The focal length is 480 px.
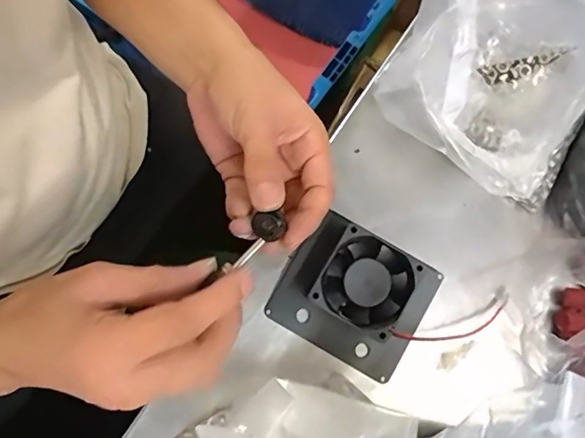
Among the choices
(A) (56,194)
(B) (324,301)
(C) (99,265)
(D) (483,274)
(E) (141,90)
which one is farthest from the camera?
(E) (141,90)

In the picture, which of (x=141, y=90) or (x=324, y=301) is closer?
(x=324, y=301)

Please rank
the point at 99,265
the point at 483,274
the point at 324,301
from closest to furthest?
the point at 99,265
the point at 324,301
the point at 483,274

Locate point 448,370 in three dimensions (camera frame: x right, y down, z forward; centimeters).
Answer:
(11.2, 10.9, 34.7)

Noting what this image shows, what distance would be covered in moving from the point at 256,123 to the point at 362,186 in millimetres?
127

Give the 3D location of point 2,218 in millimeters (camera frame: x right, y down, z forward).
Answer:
(-238, 0, 396)

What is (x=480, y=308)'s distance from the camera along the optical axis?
35.3 centimetres

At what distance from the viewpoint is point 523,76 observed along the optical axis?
1.230 feet

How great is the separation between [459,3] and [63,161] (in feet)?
1.080

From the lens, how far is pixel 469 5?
280 mm

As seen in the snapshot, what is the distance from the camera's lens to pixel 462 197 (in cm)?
37.9

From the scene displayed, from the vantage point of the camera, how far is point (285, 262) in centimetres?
34.7

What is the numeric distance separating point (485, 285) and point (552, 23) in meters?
0.195

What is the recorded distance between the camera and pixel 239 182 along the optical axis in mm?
316

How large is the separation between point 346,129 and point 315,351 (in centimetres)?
16.5

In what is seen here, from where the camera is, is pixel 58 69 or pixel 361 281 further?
pixel 58 69

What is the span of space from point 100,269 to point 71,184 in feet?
0.697

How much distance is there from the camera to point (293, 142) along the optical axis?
302 mm

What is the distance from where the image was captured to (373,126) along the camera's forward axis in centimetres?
37.4

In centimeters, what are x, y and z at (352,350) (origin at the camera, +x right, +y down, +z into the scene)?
(4.2, 9.2, 33.8)

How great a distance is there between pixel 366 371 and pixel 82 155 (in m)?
0.302

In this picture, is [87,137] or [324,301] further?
[87,137]

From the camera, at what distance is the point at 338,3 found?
1.030m
